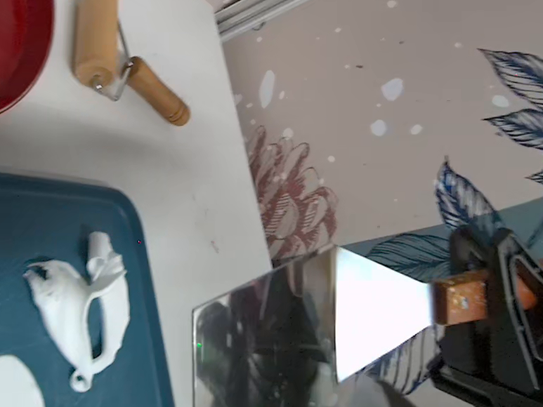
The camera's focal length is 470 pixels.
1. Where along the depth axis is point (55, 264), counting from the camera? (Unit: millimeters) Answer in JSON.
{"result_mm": 314}
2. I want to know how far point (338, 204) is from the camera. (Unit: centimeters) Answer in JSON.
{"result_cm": 82.3}
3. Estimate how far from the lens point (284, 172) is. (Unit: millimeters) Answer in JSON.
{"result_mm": 856}
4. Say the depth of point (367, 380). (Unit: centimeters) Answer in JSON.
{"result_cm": 32.5}
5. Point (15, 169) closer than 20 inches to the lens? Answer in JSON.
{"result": true}
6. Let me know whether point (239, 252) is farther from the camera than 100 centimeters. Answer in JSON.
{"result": false}
